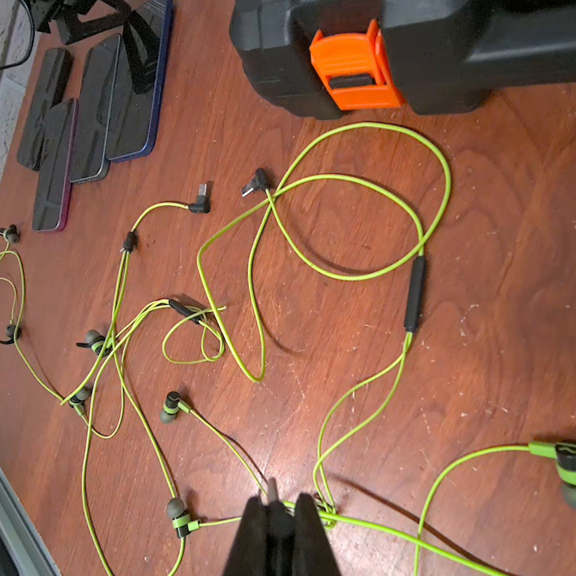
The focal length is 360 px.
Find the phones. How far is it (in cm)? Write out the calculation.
Position in the image: (97, 106)
Edge pixels: (88, 181), (104, 41)
Size in the image = sqrt((104 - 88)^2 + (181 - 41)^2) = 141 px
Actual size: about 14.3 cm
Distance from the camera = focal length * actual size / size in the image = 360 * 14.3 / 141 = 36.5 cm
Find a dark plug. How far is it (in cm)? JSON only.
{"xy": [278, 531], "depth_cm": 7.9}
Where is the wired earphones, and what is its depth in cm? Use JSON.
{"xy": [415, 294], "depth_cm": 18.3}
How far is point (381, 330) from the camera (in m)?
0.196
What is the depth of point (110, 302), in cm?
33.8
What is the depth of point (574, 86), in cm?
16.2
